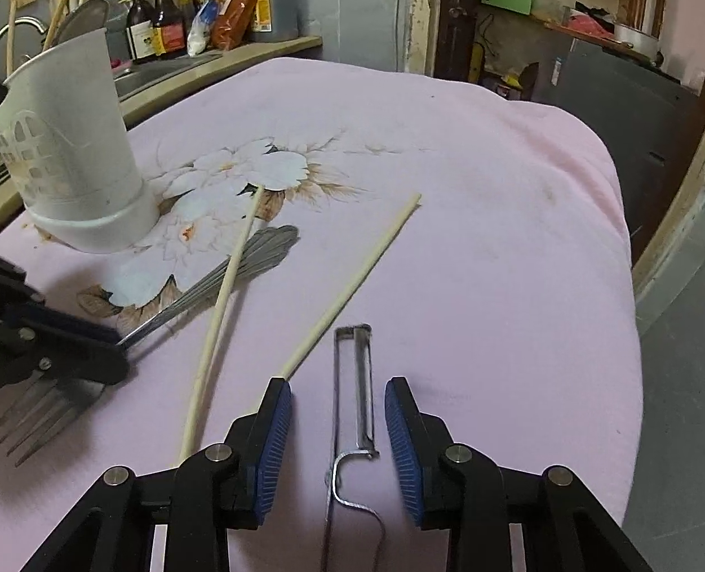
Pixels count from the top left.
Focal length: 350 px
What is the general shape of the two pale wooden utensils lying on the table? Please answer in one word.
Stick-like
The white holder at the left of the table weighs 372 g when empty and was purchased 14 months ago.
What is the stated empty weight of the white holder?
372 g
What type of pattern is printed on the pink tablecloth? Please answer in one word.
Floral
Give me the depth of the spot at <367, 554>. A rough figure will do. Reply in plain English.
Maybe 9 cm.
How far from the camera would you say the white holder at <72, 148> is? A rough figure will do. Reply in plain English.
Approximately 13 cm.
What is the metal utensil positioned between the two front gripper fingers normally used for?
Peeling vegetables or fruit
